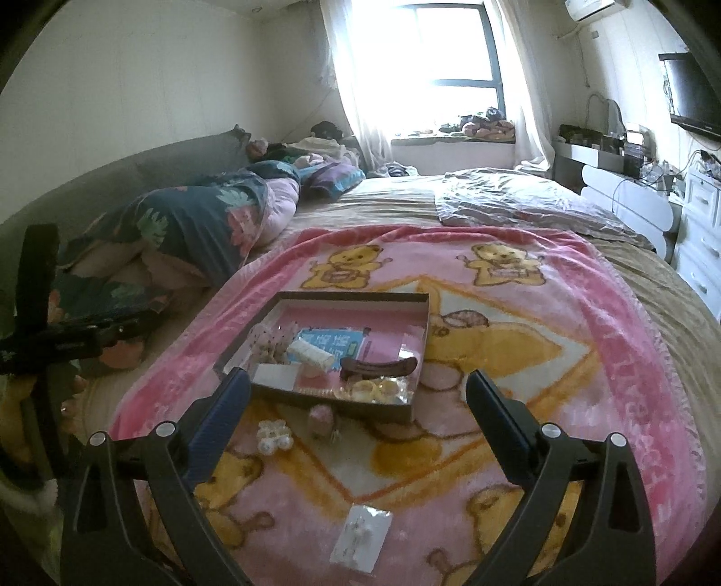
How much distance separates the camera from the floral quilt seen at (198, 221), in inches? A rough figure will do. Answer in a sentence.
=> Relative to the camera, the floral quilt seen at (198, 221) sits at a depth of 23 inches.
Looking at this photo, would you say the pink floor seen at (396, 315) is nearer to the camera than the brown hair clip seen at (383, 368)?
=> no
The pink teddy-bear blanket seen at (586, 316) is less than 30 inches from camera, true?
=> yes
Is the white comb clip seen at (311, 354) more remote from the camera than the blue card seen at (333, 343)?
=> no
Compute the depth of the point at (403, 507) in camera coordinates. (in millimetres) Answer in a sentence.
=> The estimated depth of the point at (403, 507) from the camera is 208 millimetres.
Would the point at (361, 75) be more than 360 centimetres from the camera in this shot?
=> no
